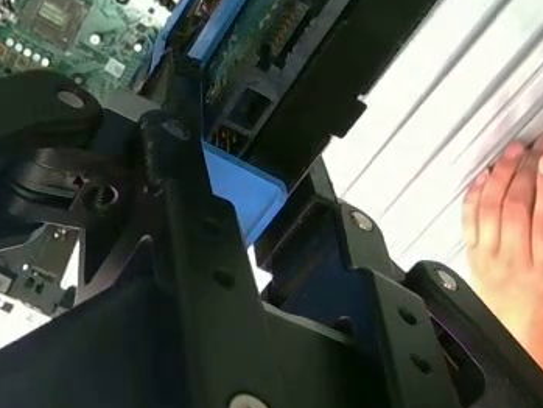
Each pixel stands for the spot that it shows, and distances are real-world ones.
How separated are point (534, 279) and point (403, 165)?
133 mm

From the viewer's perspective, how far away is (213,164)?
119 mm

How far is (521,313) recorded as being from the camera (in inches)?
21.57

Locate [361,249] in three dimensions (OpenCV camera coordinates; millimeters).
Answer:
(17, 9, 123)

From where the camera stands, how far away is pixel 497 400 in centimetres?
11.1

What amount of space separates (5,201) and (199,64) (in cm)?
6.7

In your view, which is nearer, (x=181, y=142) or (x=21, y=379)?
(x=21, y=379)

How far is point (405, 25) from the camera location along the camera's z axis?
0.393 ft

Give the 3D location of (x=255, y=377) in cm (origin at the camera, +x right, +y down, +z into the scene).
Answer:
(-0.2, 2.0, 7.3)

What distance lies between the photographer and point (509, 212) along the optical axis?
0.509 metres

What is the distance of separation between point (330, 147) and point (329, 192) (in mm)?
380

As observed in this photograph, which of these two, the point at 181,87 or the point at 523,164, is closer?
the point at 181,87

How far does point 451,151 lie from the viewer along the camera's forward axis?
1.710 feet

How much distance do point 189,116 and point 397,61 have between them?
380 mm

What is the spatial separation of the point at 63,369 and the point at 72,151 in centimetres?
4.7

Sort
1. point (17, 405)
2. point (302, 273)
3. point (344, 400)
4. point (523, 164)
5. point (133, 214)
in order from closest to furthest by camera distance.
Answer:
1. point (17, 405)
2. point (344, 400)
3. point (133, 214)
4. point (302, 273)
5. point (523, 164)

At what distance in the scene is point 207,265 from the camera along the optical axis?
8.4 cm

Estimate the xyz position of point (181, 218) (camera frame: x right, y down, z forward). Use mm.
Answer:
(-13, 2, 90)

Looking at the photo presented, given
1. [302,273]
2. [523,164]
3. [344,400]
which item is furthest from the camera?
[523,164]

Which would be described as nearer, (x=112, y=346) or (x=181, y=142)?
(x=112, y=346)

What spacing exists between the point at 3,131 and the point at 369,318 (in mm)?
63

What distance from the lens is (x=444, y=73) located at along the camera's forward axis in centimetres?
48.3

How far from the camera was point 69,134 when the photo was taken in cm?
10.2
